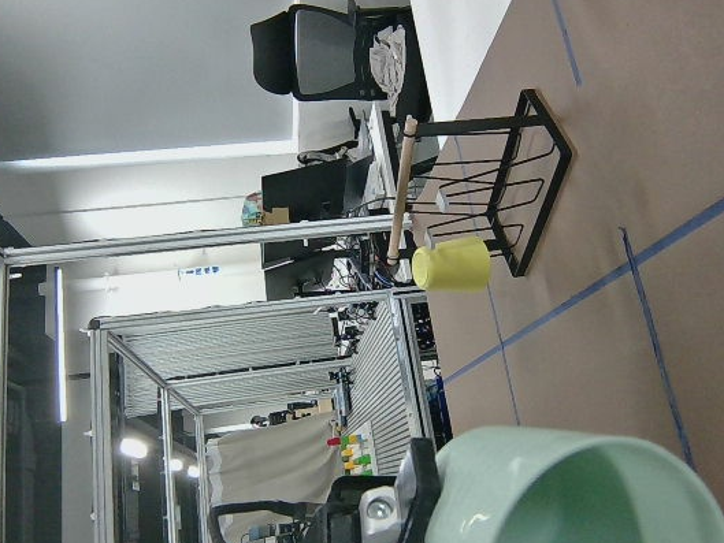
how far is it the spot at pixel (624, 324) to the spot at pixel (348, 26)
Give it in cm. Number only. 291
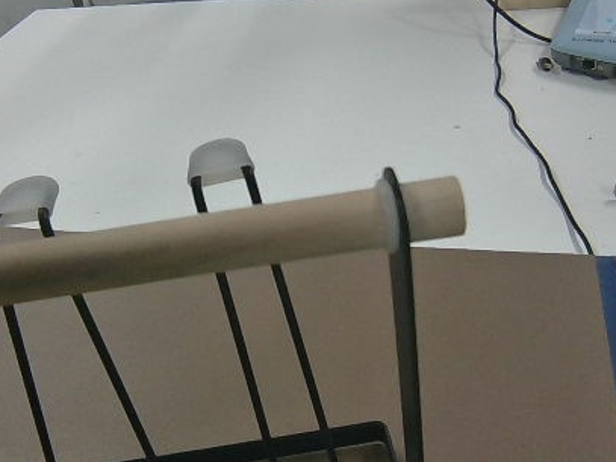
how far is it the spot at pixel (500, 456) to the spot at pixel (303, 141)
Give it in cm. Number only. 48
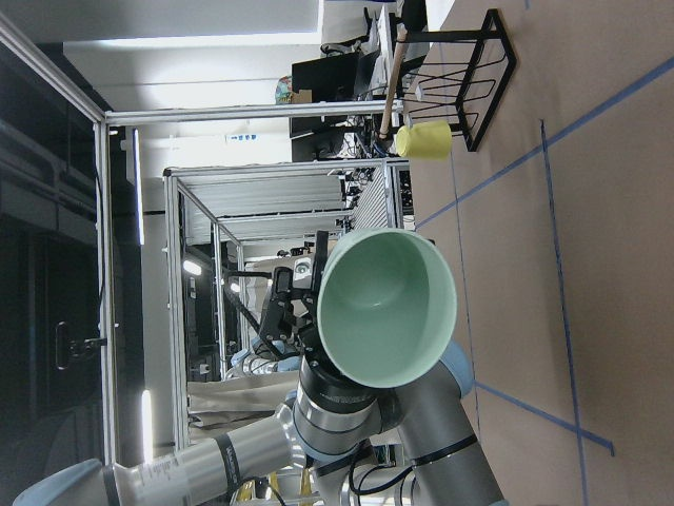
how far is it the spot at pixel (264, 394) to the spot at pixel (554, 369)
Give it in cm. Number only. 143
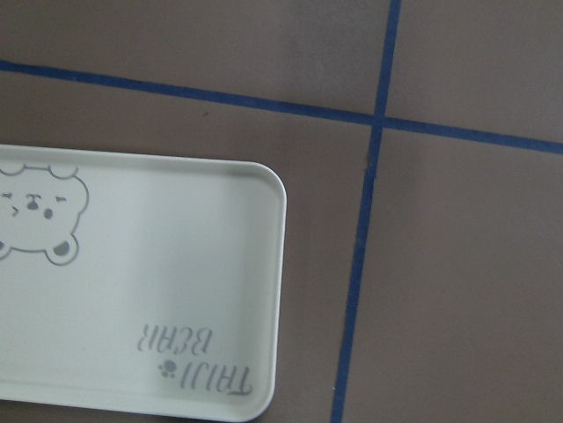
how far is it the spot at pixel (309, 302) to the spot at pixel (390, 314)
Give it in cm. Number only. 7
